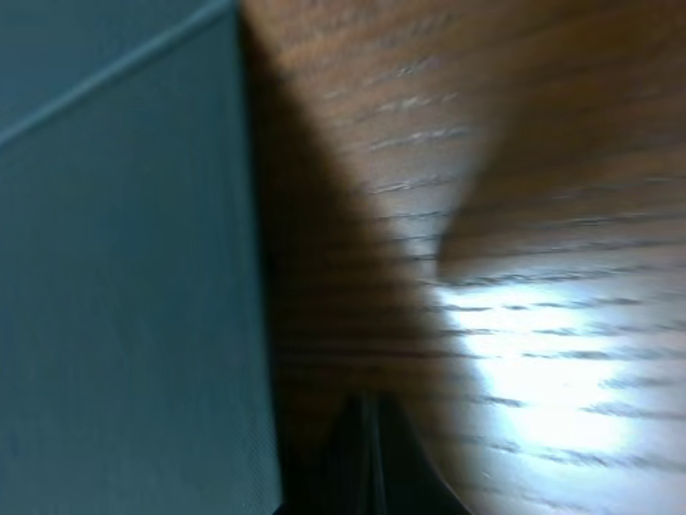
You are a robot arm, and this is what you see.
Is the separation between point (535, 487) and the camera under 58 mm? nope
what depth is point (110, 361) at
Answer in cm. That's 16.7 cm.
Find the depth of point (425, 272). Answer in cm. Looks like 11.0 cm.
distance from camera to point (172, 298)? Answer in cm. Estimated at 14.9 cm.
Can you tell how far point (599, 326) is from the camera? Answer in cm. Approximately 9.6 cm.
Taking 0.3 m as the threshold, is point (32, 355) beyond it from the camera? nope
